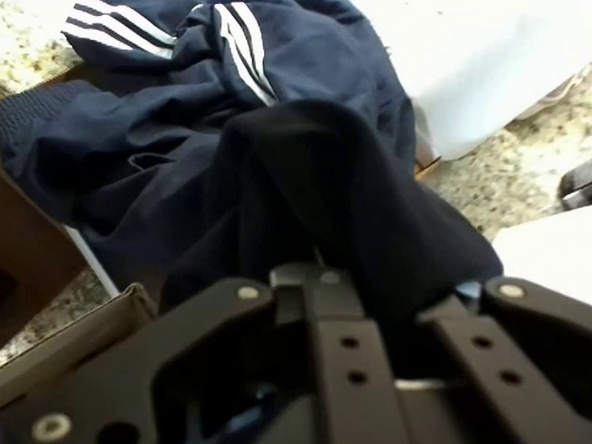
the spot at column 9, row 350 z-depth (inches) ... 22
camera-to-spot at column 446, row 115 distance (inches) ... 27
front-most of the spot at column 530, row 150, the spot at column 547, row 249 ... spot at column 547, row 249
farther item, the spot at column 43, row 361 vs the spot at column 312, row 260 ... spot at column 43, row 361
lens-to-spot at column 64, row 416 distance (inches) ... 3
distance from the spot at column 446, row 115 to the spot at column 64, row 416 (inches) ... 26
